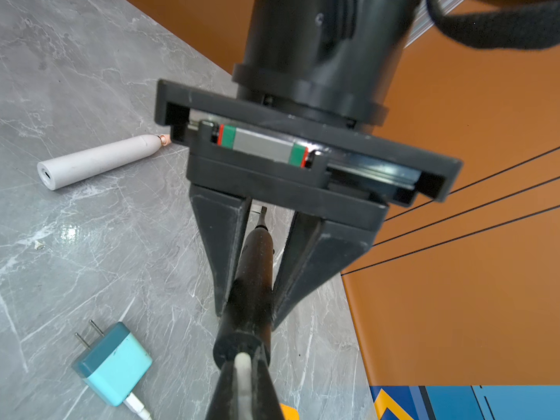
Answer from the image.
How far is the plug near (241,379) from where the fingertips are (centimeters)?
1.4cm
